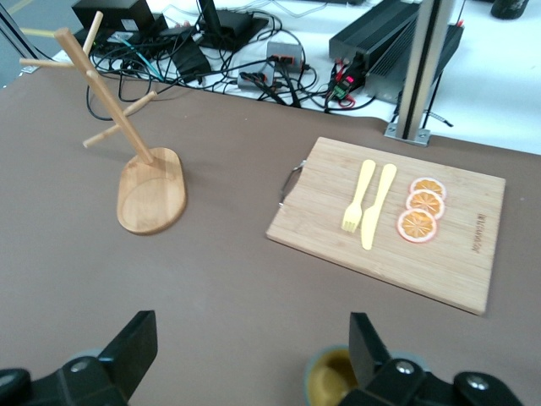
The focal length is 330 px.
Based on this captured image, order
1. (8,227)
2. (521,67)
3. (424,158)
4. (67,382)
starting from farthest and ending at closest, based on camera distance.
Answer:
(521,67)
(8,227)
(424,158)
(67,382)

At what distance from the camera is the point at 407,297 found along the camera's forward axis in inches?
18.52

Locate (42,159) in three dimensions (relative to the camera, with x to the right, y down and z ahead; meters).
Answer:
(-0.554, -0.114, 0.781)

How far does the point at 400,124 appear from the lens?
607mm

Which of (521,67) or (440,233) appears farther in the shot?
(521,67)

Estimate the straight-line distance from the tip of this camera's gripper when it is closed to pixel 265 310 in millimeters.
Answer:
340

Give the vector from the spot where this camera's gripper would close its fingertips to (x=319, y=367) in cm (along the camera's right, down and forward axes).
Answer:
(6.4, 12.4, 21.3)

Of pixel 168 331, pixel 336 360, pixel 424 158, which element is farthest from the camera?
pixel 424 158

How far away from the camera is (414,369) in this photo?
0.103 m

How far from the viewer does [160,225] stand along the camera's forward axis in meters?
0.600

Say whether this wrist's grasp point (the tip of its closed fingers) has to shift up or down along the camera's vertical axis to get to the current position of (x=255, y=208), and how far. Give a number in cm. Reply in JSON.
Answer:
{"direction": "up", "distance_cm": 5.9}

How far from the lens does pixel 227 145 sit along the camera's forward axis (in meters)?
0.705

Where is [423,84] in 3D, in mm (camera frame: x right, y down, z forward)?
(241, -197, 524)

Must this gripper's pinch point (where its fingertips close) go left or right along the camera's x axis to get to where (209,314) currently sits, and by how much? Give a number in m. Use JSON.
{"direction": "left", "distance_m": 0.088}

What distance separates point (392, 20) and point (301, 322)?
744 millimetres

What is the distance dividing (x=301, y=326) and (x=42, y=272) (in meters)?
0.482

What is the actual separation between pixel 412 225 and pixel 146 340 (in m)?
0.459

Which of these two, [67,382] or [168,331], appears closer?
[67,382]

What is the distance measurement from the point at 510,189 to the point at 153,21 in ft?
3.398

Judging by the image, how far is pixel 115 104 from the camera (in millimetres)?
576

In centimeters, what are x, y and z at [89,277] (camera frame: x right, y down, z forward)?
(-32.4, 12.4, 57.3)

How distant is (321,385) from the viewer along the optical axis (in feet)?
1.213

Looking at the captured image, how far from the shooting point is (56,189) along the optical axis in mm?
714

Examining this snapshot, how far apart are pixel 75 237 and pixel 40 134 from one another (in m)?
0.393

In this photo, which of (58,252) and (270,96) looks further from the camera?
(270,96)

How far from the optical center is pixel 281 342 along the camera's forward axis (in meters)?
0.462

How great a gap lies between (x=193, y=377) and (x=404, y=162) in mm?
487
